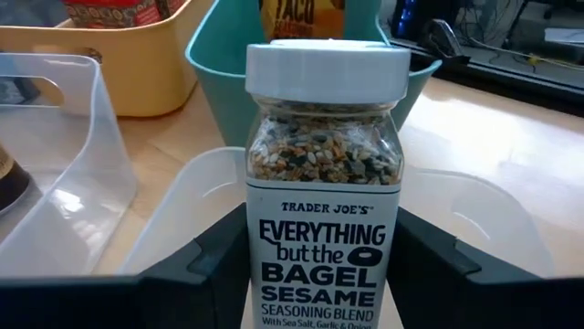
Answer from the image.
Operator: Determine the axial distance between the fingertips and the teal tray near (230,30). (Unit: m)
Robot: That'd be 0.188 meters.
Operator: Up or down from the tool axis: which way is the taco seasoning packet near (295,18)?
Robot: The gripper should go up.
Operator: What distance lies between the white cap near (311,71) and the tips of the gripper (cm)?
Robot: Around 5.9 centimeters to the white cap near (311,71).
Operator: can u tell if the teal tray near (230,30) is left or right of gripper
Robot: Left for the teal tray near (230,30).
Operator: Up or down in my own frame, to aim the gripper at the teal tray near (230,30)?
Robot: Move up.
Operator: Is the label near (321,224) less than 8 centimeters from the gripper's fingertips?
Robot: Yep.
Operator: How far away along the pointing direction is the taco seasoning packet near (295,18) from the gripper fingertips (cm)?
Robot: Estimated 15.6 centimeters.
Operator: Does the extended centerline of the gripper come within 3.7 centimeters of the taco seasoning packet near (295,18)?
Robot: Nope.
